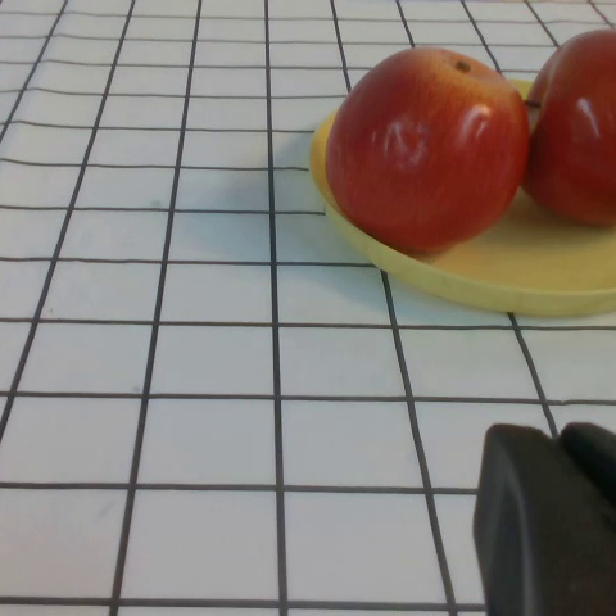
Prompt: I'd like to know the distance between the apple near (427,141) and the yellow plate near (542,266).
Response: 8.7 cm

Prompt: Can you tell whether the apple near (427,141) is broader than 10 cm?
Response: No

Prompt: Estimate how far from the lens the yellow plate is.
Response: 33.8 cm

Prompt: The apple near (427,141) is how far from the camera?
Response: 29.4 cm

